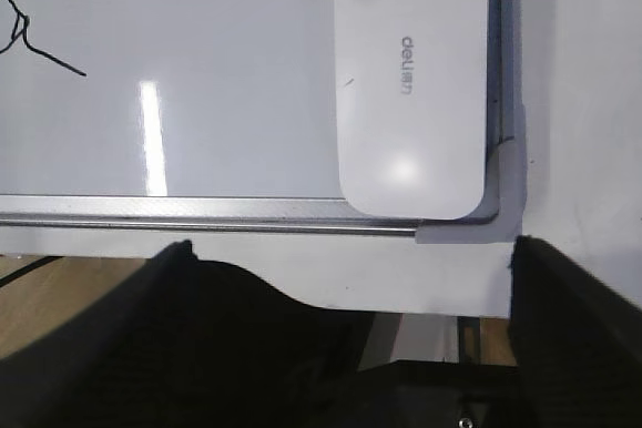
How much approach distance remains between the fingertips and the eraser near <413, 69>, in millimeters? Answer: around 110mm
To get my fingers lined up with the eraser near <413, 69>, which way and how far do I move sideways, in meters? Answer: 0.026m right
